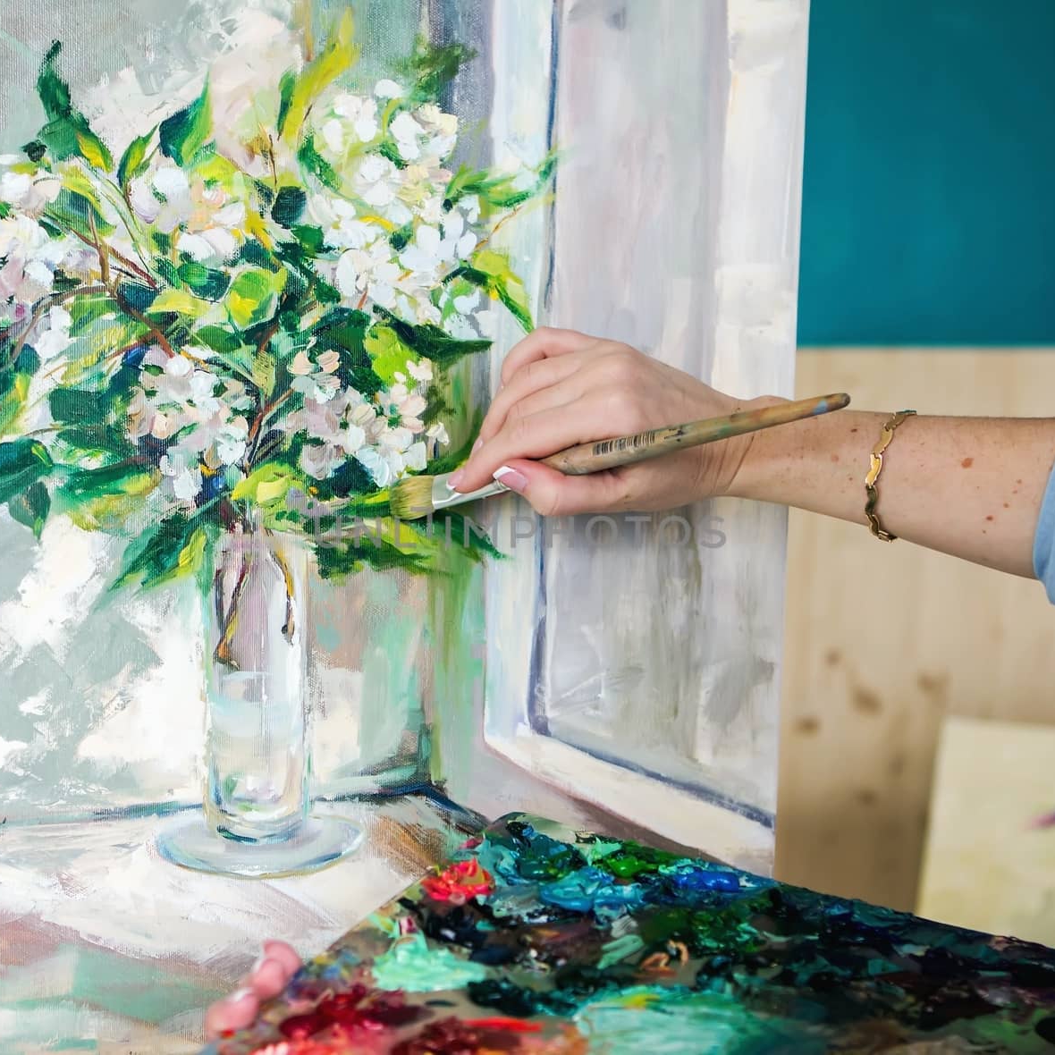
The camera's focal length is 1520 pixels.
<question>The gold bracelet or the artist's palette, farther from camera?</question>
<answer>the gold bracelet</answer>
<question>If I'm looking through this camera, how far away is the paintbrush?</question>
<answer>28.4 in</answer>
<question>The paintbrush at column 611, row 452 is how far from the gold bracelet at column 876, row 472?</question>
<answer>6.4 in</answer>
<question>What's the range from the camera to the spot at pixel column 696, row 206?</question>
<answer>31.8 in</answer>
<question>what's the real distance the spot at pixel column 362, row 54 to the artist's palette at column 683, row 971</question>
<answer>17.8 in</answer>
<question>i need the depth for the spot at pixel column 362, row 54</question>
<answer>29.3 in</answer>
